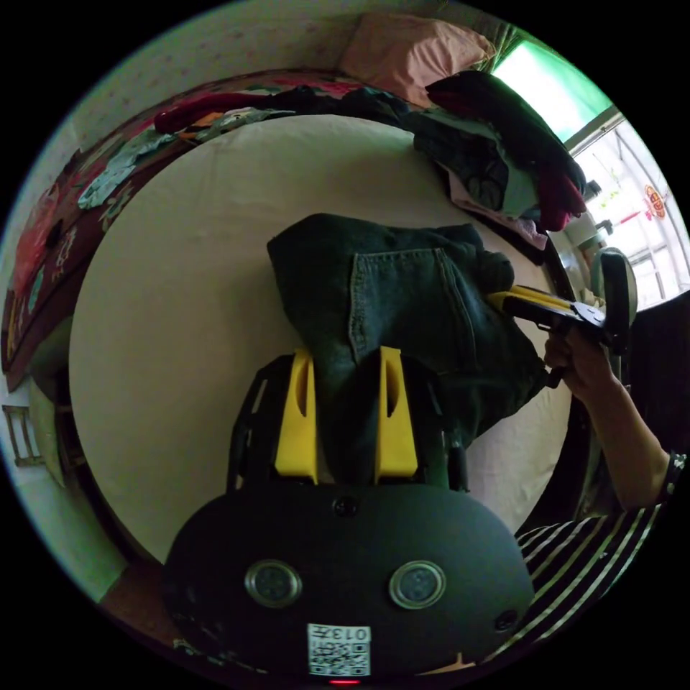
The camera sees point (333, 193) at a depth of 28.1 centimeters.
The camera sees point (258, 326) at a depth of 22.9 centimeters.
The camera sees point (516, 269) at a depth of 36.5 centimeters.
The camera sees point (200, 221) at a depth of 22.8 centimeters.
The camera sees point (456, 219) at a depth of 33.8 centimeters.
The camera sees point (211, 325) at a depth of 21.7 centimeters.
